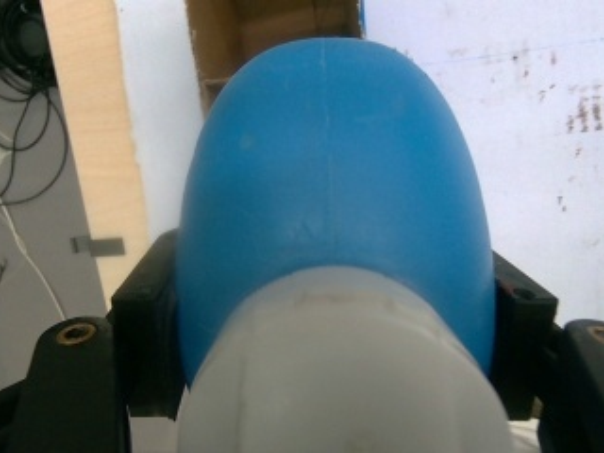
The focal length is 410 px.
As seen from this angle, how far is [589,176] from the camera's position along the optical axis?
0.39m

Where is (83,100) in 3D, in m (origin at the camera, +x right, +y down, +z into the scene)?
(-0.238, -0.137, 0.430)

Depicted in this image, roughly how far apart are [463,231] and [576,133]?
0.38 metres

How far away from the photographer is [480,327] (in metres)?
0.08

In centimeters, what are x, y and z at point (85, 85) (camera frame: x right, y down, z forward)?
(-23.4, -15.2, 42.6)

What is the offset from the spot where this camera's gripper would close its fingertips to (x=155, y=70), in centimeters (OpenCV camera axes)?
(-15.0, -16.5, 29.0)

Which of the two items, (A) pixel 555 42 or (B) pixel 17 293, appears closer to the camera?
(A) pixel 555 42

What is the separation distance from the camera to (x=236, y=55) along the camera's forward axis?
35.2cm

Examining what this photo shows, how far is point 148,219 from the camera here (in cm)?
44.0

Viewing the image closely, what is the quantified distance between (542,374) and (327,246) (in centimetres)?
4.8

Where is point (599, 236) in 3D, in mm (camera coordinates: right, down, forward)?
(279, 10, 403)

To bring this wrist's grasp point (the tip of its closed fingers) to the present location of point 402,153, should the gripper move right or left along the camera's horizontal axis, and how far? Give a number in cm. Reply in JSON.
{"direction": "right", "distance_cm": 1.7}

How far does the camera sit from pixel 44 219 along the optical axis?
1.17 meters

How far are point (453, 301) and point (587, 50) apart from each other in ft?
1.30

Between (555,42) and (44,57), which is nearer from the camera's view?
(555,42)

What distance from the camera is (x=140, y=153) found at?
1.394 feet

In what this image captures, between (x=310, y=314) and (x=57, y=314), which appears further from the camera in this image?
(x=57, y=314)

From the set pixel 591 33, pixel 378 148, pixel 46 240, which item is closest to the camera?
pixel 378 148

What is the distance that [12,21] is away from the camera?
3.320 ft

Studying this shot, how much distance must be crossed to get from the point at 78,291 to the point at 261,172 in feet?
4.41

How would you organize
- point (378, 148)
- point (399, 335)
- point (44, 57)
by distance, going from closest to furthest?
point (399, 335) < point (378, 148) < point (44, 57)

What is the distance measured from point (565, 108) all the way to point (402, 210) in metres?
0.39

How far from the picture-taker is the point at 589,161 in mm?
388

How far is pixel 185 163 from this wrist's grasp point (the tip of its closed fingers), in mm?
339

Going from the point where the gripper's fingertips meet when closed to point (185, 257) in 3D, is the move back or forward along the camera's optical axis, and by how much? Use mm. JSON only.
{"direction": "back", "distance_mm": 32}

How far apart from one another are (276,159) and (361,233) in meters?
0.02

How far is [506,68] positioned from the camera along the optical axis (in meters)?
0.38
